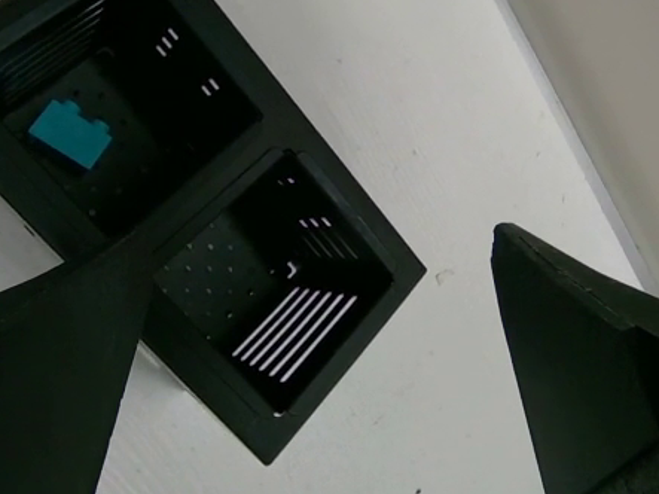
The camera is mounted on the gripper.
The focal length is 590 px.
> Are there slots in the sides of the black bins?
Yes, the sides of the bins have slots in them.
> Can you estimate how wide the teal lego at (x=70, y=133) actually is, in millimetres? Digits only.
20
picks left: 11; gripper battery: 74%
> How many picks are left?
There are 11 picks left.
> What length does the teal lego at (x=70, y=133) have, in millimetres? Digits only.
32
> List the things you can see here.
Black bins, teal toy brick, white surface, dark gripper fingers
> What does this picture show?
A gripper's dark fingers are over a white surface with black slotted bins, one of which holds a teal toy brick.
